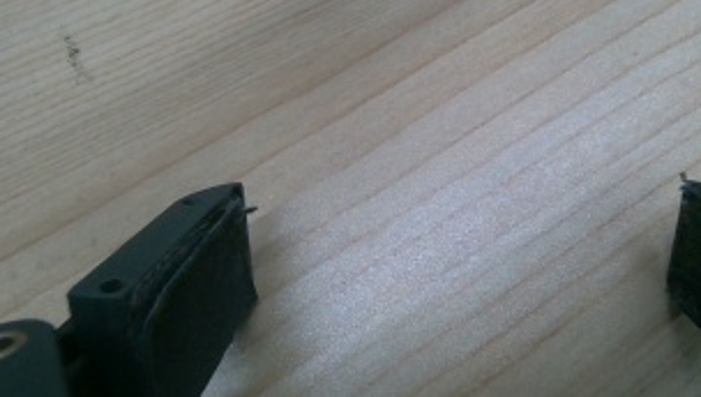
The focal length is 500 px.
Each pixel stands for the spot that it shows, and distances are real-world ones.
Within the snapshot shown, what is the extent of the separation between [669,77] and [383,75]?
0.067 metres

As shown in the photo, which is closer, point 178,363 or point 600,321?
point 178,363

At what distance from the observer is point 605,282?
94mm

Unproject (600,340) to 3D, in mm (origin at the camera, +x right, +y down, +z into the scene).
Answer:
(48, 27, 91)

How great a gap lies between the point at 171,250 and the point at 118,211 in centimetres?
4.9

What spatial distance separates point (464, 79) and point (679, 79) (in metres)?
0.050

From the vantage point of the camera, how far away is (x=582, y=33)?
114 millimetres

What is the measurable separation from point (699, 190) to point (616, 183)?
2.5 cm

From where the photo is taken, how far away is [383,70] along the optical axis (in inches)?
4.56

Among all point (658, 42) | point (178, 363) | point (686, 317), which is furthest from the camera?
point (658, 42)

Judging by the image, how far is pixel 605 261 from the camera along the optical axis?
0.314ft

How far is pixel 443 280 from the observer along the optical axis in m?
0.098

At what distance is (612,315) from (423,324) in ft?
0.120

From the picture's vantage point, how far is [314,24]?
4.81 inches

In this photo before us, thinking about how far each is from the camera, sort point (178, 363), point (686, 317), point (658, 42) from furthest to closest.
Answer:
point (658, 42) → point (686, 317) → point (178, 363)

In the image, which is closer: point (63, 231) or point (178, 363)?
point (178, 363)

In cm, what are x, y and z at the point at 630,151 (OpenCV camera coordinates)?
(6.1, -1.0, 10.3)

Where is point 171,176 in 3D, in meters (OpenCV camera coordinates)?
(-0.038, -0.005, 0.112)

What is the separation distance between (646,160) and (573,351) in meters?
0.045

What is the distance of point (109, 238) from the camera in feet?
0.357

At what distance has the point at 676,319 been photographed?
91 mm

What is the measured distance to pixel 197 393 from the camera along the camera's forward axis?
7.5 centimetres

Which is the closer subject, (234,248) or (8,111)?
(234,248)
